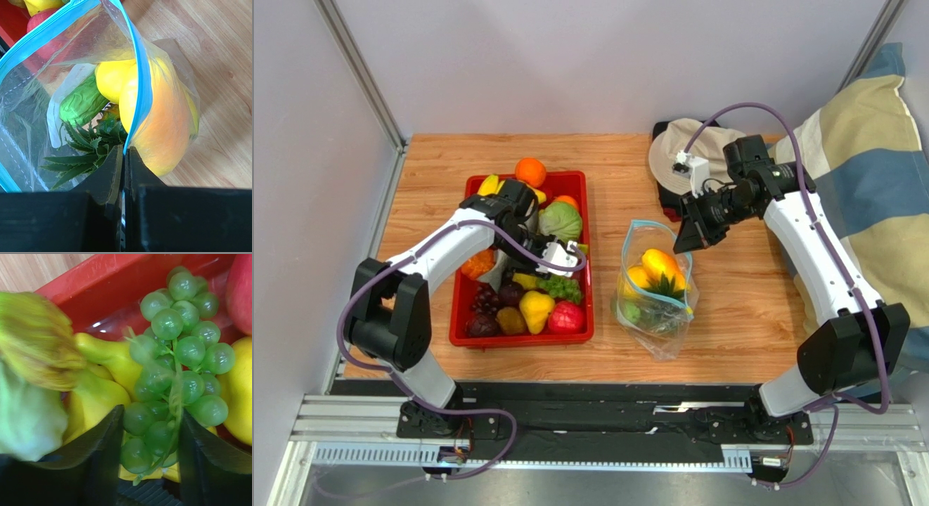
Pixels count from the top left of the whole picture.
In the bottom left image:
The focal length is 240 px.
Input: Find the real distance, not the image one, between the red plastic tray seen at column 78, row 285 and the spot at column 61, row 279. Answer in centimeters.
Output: 1.1 cm
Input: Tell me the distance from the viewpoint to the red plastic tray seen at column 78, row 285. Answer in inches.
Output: 5.6 in
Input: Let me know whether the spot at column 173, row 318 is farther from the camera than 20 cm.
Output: no
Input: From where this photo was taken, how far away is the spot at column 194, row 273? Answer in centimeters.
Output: 17.7 cm
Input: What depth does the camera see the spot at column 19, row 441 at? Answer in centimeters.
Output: 15.0 cm
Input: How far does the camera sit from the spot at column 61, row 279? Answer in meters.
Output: 0.144 m
